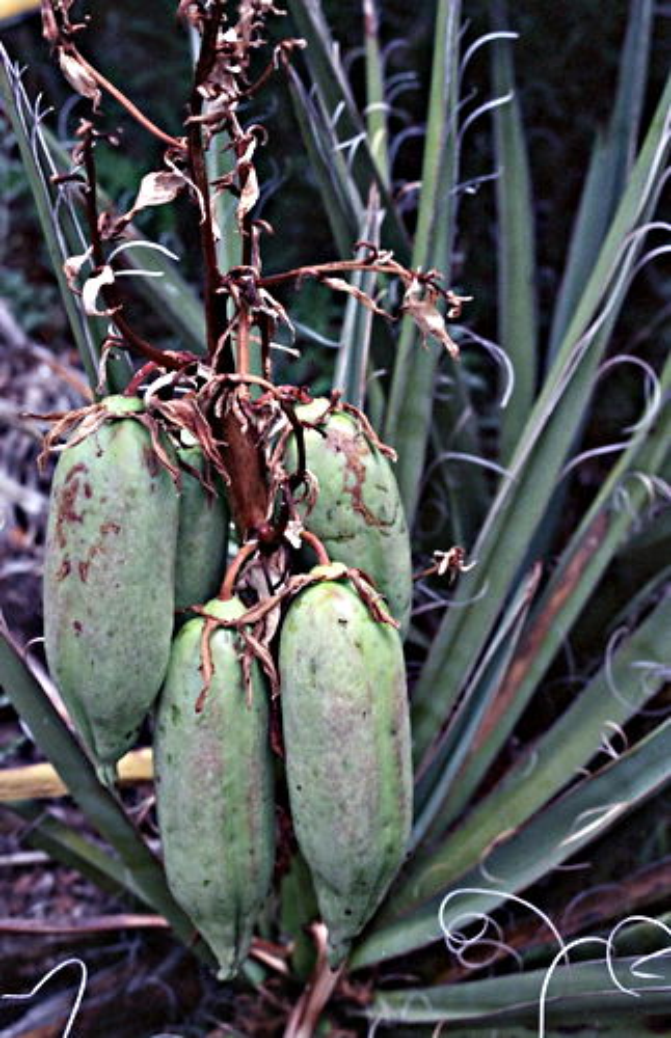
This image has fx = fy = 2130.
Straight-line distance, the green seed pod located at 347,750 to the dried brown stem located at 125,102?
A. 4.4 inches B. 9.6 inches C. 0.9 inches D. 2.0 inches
B.

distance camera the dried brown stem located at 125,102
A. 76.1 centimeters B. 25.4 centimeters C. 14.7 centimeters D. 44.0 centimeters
A.

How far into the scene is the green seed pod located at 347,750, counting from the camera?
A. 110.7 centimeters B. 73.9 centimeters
B.

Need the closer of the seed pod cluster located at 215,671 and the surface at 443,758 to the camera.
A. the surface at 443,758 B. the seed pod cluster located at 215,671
B.

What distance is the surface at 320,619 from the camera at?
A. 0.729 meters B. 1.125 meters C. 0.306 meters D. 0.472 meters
A.

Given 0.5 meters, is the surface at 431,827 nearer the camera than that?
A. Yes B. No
B.

